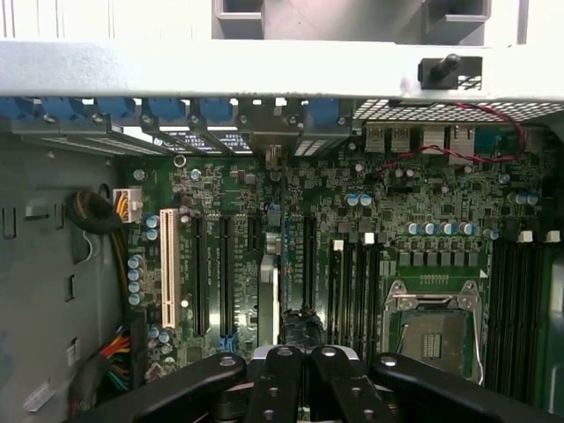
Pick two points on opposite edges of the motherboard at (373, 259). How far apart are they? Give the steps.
Real span ≈ 30.6 cm
Opposite edges: (131, 257), (542, 262)
Span in the image = √((542 − 131)² + (262 − 257)²) = 411 px
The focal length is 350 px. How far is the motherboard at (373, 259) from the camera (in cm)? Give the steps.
Distance = focal length × real span / span in the image = 350 × 30.6 / 411 = 26.1 cm
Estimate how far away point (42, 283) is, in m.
0.177
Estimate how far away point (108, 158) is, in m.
0.242
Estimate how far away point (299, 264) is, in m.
0.259
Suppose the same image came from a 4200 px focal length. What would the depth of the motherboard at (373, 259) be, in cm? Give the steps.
Distance = focal length × real span / span in the image = 4200 × 30.6 / 411 = 312.7 cm
